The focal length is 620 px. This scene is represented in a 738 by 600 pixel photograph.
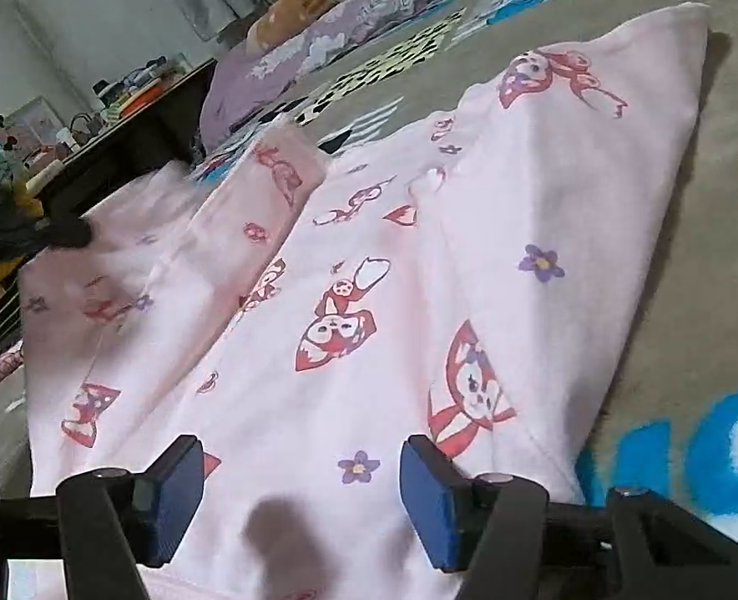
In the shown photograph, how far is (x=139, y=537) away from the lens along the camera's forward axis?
0.09 meters

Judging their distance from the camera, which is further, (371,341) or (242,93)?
(242,93)

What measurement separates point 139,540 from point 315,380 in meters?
0.12

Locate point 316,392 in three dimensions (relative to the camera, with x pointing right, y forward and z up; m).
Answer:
(-0.016, 0.195, -0.029)

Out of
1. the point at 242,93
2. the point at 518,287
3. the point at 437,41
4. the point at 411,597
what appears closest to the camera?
the point at 411,597

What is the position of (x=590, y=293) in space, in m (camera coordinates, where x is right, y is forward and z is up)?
(0.052, 0.141, 0.002)

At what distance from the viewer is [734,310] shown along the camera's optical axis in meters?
0.13

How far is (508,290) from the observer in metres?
0.14

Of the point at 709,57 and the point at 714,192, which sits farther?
the point at 709,57

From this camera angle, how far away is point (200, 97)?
1.93 meters

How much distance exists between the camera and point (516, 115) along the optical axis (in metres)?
0.17

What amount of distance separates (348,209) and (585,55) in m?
0.16

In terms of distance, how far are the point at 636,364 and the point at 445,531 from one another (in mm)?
68

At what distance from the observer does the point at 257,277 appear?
310mm

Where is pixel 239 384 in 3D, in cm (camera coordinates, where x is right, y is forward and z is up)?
(-4.8, 22.8, -3.2)

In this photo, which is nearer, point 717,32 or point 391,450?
point 391,450

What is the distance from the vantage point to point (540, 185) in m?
0.15

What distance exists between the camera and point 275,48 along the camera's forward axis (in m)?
1.43

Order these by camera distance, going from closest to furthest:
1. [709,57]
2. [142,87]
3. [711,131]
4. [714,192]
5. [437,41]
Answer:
[714,192], [711,131], [709,57], [437,41], [142,87]

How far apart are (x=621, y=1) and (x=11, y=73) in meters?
2.21

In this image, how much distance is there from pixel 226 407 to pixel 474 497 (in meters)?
0.14

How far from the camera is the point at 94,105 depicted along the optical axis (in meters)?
2.15

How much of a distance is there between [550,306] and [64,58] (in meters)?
2.44
